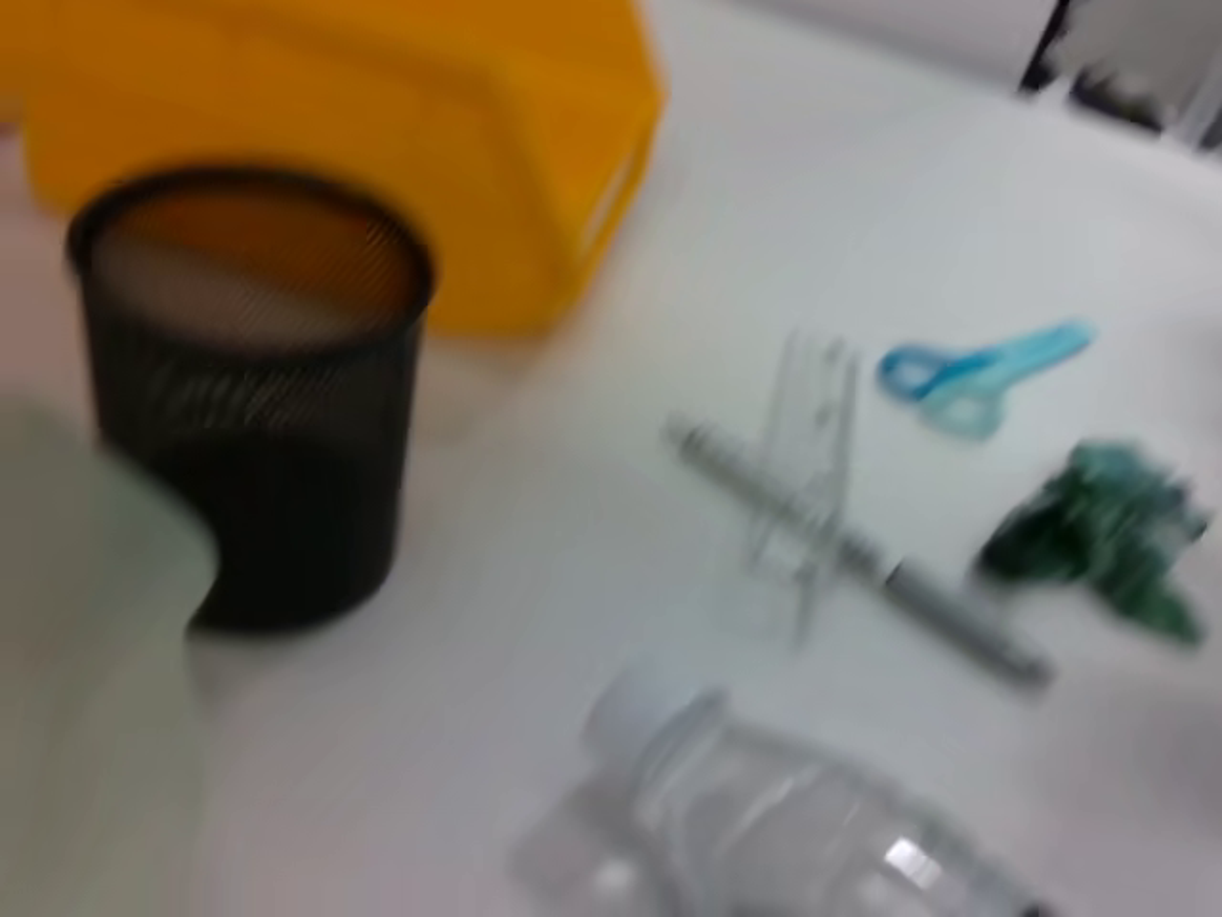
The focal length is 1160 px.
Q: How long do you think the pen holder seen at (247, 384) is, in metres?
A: 0.121 metres.
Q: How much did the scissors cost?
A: The photo can't show what they cost.
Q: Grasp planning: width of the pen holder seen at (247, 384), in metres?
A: 0.075 metres.
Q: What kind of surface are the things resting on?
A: A plain white tabletop.
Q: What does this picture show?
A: A blurry view of a white surface holding a black mesh cup, an orange-yellow container, blue scissors, a slim grey pen-like tool lying across a clear object, a crumpled green item and a clear plastic bottle on its side.
